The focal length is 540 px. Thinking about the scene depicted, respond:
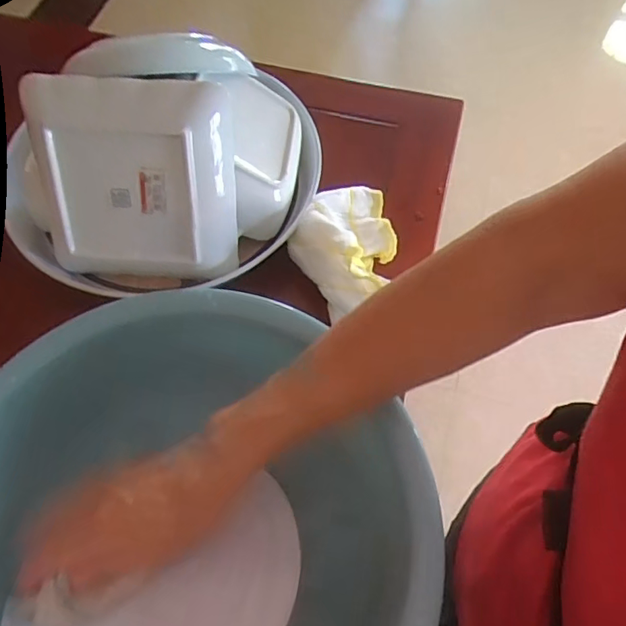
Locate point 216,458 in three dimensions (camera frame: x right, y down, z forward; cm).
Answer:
(-5.7, 8.7, 31.9)

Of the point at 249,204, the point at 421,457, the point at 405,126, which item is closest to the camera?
the point at 421,457

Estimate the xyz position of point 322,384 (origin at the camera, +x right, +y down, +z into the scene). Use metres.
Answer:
(0.005, 0.041, 0.308)

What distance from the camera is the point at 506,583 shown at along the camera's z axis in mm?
327

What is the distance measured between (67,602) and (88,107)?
34.3cm

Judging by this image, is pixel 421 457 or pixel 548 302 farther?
pixel 421 457

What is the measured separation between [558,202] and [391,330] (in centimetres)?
10.5

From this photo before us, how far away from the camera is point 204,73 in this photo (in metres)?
0.461

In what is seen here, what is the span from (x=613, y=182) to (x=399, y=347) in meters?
0.130

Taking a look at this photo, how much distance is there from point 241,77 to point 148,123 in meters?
0.125

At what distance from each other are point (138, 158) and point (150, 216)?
4.8cm

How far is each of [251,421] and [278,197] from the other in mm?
254

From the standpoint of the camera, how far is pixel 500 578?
33.0 cm

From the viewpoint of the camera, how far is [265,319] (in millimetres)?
381

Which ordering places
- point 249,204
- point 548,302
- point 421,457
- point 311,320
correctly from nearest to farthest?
point 548,302 → point 421,457 → point 311,320 → point 249,204

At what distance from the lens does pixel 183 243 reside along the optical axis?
1.511 feet

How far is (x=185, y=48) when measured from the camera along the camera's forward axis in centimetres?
47.0

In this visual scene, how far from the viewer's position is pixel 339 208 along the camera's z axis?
522 millimetres

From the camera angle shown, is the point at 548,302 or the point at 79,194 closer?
the point at 548,302

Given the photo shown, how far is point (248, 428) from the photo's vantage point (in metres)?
0.317

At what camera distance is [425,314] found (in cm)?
29.0

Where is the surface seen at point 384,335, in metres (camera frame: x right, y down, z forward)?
(0.040, 0.013, 0.298)

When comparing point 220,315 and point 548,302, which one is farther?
point 220,315
